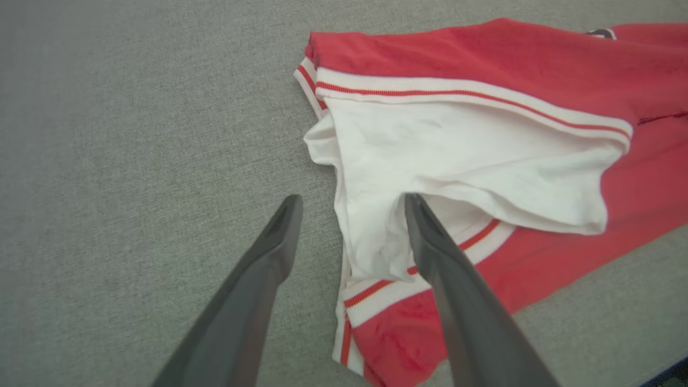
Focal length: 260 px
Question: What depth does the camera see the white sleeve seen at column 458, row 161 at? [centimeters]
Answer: Maybe 13.3 centimeters.

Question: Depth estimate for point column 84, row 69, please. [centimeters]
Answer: It's 17.8 centimeters away.

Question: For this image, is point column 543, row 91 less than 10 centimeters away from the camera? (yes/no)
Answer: No.

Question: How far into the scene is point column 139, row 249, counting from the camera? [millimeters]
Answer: Roughly 137 millimeters.

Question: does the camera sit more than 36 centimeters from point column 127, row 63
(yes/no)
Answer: No.

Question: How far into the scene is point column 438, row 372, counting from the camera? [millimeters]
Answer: 126 millimeters or so.

